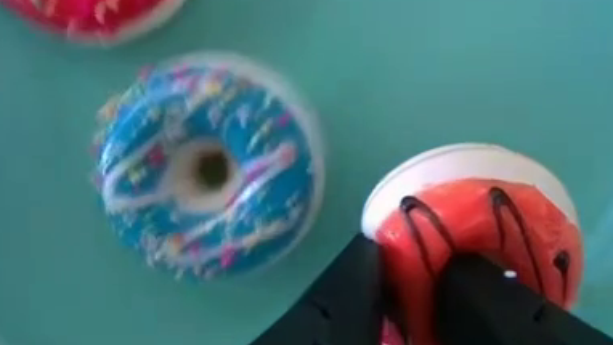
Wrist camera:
Depth to the red donut at <480, 235>, please.
Answer: about 3.6 inches
Along the viewing direction, how far away is the surface at <557, 77>?
Answer: about 5.5 inches
10 inches — is the surface at <98, 97> closer than that to the camera? (yes/no)
Answer: yes
